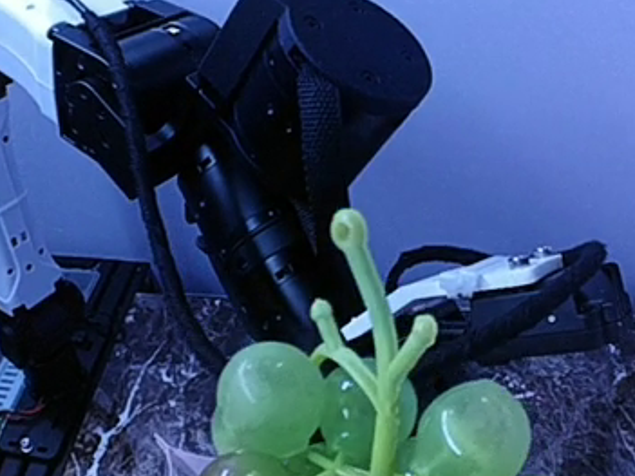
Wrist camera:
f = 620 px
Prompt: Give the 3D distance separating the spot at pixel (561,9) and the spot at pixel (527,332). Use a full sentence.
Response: The segment joining the spot at pixel (561,9) and the spot at pixel (527,332) has a length of 501 mm.

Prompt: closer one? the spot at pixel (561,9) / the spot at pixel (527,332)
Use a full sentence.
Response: Of the spot at pixel (527,332) and the spot at pixel (561,9), the one nearer the lens is the spot at pixel (527,332).

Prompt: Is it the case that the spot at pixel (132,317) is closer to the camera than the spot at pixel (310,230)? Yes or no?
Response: No

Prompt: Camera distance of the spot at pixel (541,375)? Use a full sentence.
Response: From the viewpoint of this photo, the spot at pixel (541,375) is 648 mm away.

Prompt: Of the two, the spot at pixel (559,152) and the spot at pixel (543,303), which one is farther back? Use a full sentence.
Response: Between the spot at pixel (559,152) and the spot at pixel (543,303), the object deeper in the scene is the spot at pixel (559,152).

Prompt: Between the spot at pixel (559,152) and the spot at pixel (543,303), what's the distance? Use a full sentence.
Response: A string stretched from the spot at pixel (559,152) to the spot at pixel (543,303) would measure 541 mm.

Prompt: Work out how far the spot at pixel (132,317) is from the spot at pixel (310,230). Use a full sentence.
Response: Measured point to point, the spot at pixel (132,317) and the spot at pixel (310,230) are 538 mm apart.

